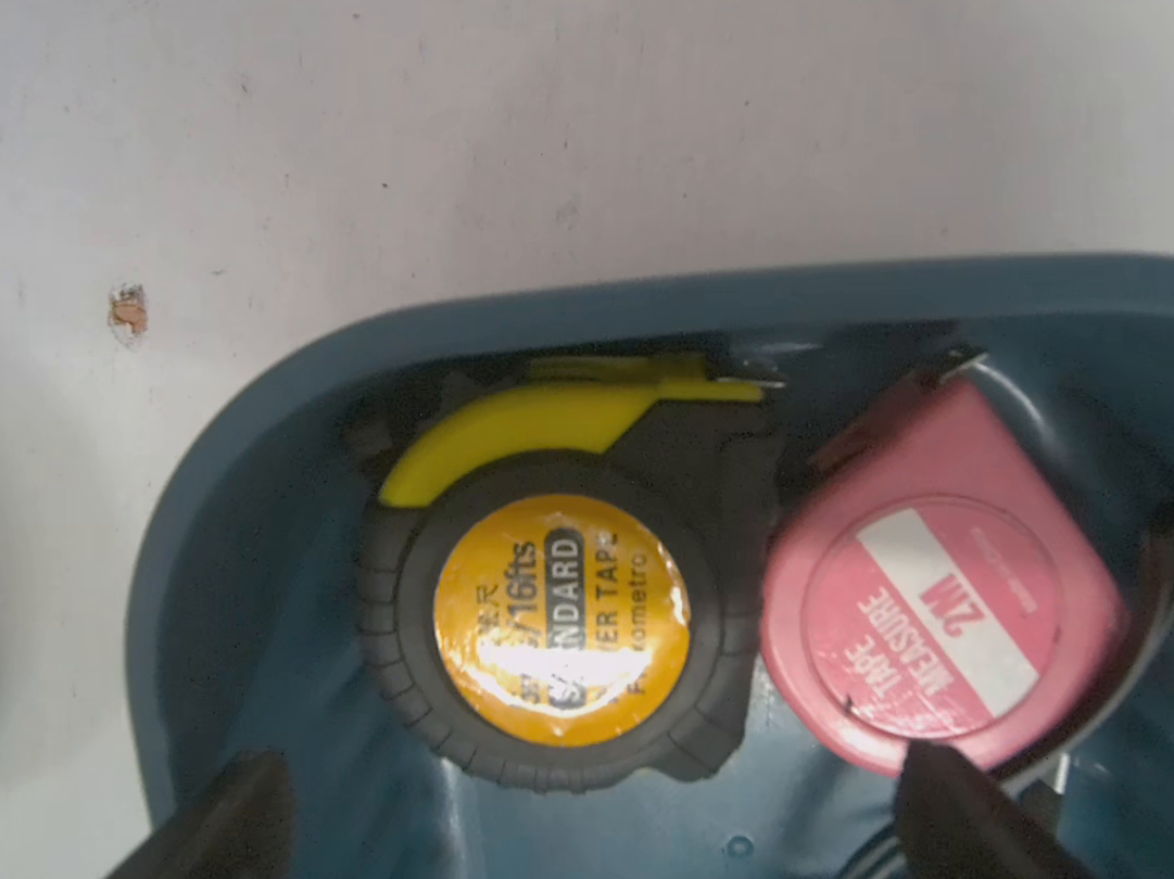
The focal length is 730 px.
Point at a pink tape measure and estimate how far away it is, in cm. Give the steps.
Position in the image: (942, 594)
Opposite edges: (783, 696), (1056, 498)
Size in the image = √((1056 - 783)² + (696 - 498)²) = 337 px
Real size ≈ 5.5 cm
Distance from the camera = focal length · real size / size in the image = 730 · 5.5 / 337 = 11.9 cm
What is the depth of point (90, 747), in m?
0.178
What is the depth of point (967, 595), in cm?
12.3
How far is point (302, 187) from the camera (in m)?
0.149
